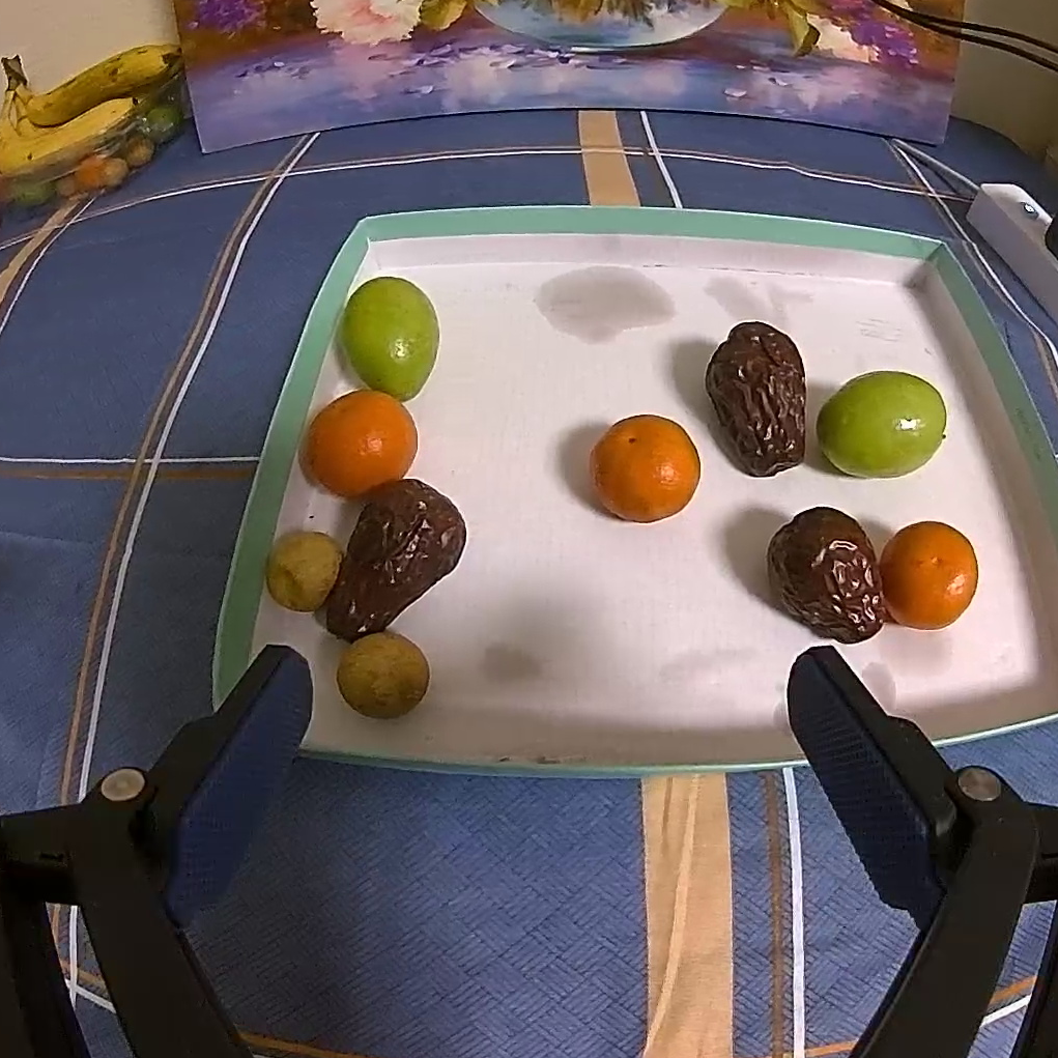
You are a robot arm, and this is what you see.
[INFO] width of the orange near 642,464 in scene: 3.5 centimetres
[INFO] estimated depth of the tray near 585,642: 19.4 centimetres
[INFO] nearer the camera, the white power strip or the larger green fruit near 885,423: the larger green fruit
